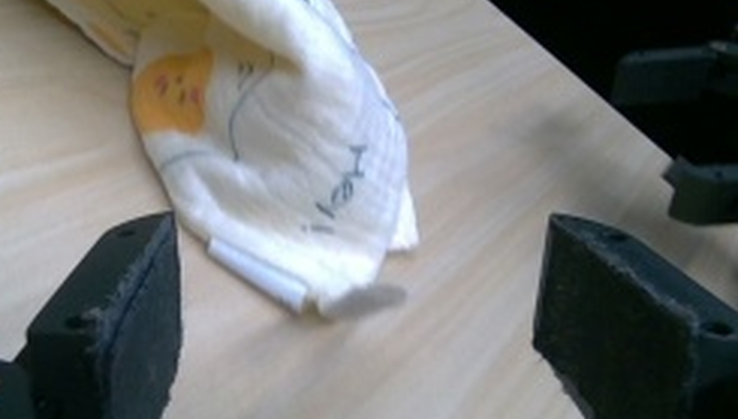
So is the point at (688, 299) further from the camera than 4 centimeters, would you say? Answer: Yes
